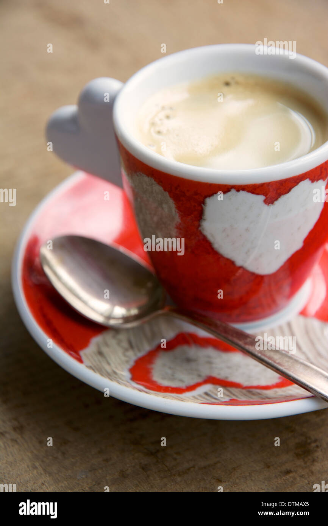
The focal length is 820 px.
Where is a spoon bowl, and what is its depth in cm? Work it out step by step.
Location: (101, 280)
Edges: (40, 249), (158, 309)
Apparent size = √((158 - 40)² + (309 - 249)²) = 132 px
True size ≈ 3.8 cm
Distance = focal length · true size / apparent size = 820 · 3.8 / 132 = 23.6 cm
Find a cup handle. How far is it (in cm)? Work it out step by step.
Location: (89, 130)
Edges: (88, 172), (89, 82)
Apparent size = √((89 - 88)² + (172 - 82)²) = 90 px
True size ≈ 2.7 cm
Distance = focal length · true size / apparent size = 820 · 2.7 / 90 = 24.6 cm
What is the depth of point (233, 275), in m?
0.22
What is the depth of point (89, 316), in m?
0.23
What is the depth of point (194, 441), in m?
0.20
